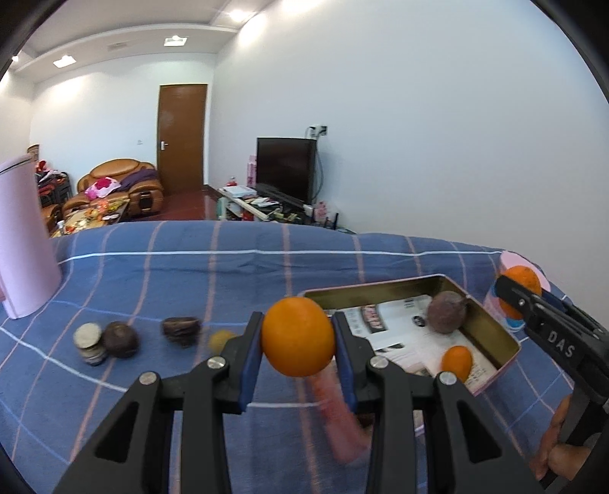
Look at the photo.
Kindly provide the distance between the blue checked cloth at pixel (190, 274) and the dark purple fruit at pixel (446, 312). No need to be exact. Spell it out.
twelve inches

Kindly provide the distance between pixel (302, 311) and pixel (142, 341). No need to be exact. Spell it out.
seven inches

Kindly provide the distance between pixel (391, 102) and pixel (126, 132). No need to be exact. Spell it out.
one hundred fifty-five inches

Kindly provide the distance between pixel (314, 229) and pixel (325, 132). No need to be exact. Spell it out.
fifty-five inches

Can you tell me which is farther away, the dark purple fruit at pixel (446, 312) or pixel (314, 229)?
pixel (314, 229)

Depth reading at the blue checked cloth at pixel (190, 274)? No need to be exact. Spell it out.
ten inches

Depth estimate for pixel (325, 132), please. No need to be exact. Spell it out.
fifty-six inches

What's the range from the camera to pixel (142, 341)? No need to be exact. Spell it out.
seven inches

